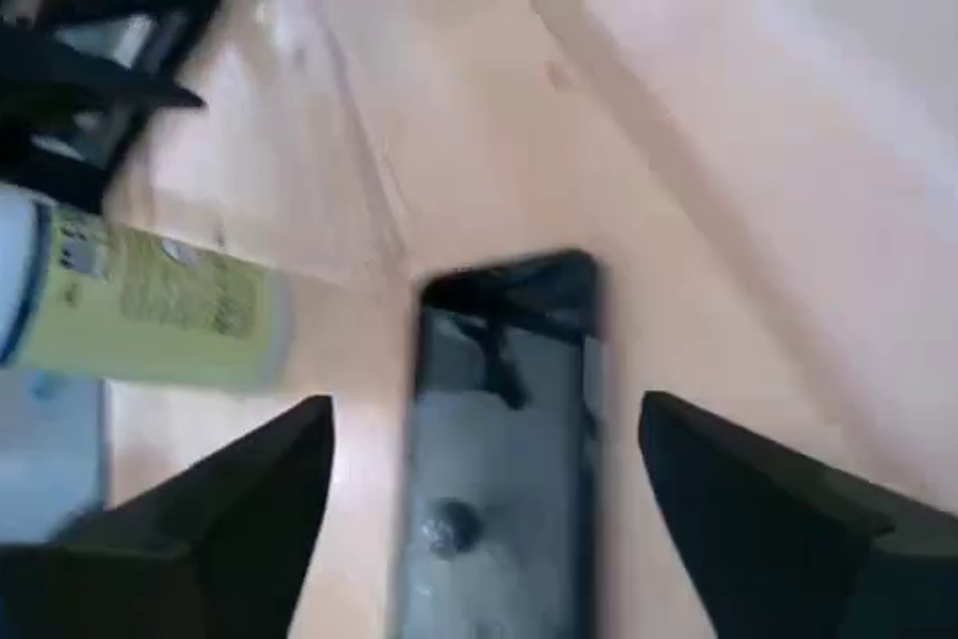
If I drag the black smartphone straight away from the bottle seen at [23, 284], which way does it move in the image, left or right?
right
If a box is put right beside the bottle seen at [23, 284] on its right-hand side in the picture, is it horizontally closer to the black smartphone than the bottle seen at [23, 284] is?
yes
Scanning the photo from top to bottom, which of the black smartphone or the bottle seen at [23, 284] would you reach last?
the black smartphone
